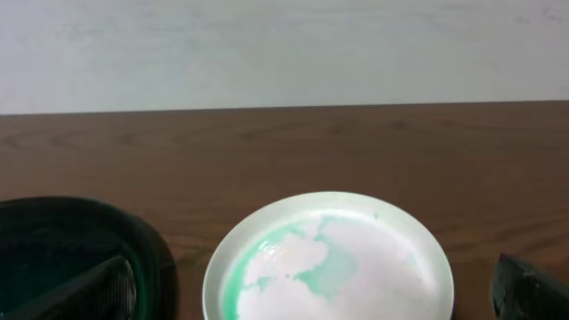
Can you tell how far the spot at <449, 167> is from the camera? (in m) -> It's about 0.425 m away.
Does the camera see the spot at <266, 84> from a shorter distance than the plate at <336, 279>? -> Nope.
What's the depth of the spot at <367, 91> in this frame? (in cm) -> Roughly 59.5 cm from the viewpoint.
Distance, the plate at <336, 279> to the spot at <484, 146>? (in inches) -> About 11.9 in apart.
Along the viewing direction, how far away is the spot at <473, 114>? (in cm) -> It's 54.4 cm away.
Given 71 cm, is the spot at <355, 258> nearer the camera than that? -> Yep.
